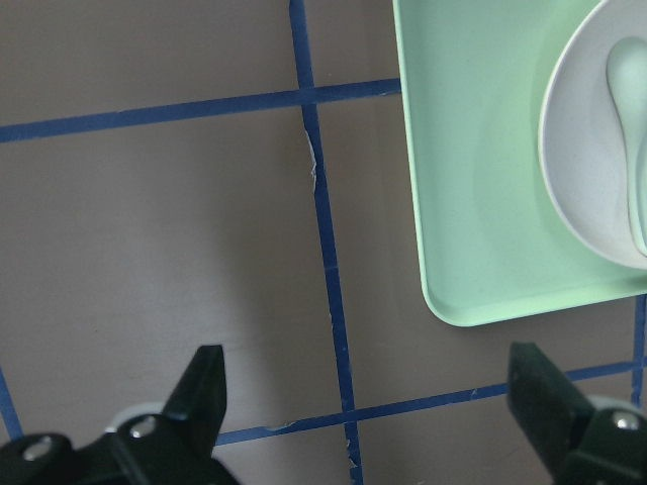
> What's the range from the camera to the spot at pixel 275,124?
It's about 30.7 centimeters away.
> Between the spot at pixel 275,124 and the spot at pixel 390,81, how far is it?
Around 8.0 centimeters.
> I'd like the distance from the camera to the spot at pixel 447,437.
I'd estimate 37.9 centimeters.
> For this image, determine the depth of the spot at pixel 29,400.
It's 33.3 centimeters away.
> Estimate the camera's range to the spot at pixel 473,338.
36.0 centimeters from the camera.
